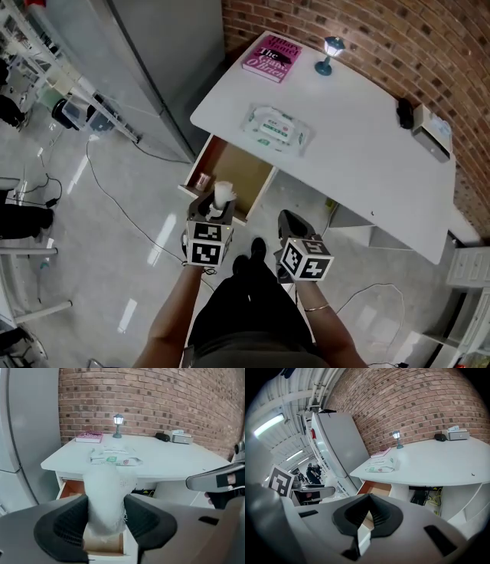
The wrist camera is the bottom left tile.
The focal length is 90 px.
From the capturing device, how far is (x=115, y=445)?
532mm

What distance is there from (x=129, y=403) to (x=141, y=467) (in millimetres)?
642

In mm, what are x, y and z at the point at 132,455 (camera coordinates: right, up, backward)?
(36, 36, -328)

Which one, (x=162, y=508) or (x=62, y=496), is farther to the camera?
(x=62, y=496)

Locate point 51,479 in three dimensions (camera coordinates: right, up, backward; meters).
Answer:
(-0.543, -0.124, -0.586)

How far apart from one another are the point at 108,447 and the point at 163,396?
80.6cm

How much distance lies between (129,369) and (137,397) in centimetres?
27.2

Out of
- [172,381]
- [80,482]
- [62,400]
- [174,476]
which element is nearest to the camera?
[174,476]

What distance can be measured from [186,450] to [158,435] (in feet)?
0.896

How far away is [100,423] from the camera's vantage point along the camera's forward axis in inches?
29.12

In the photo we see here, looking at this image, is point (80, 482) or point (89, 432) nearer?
point (80, 482)

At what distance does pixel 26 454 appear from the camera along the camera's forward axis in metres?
0.311

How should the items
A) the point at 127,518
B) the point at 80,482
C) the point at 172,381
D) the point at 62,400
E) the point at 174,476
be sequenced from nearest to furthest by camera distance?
the point at 127,518 < the point at 174,476 < the point at 80,482 < the point at 62,400 < the point at 172,381

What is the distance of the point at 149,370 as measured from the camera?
1.808 feet

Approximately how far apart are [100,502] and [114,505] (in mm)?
14

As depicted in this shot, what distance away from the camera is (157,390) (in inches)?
25.91

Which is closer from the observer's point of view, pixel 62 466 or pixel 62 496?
pixel 62 466

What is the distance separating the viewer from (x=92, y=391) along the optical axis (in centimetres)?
57.9

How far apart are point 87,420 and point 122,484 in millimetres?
797

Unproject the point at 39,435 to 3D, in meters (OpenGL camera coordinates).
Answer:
(-0.496, 0.169, -0.391)

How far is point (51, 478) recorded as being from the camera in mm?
585

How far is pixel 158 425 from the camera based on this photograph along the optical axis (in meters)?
0.833

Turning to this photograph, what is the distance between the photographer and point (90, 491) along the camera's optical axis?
0.090m
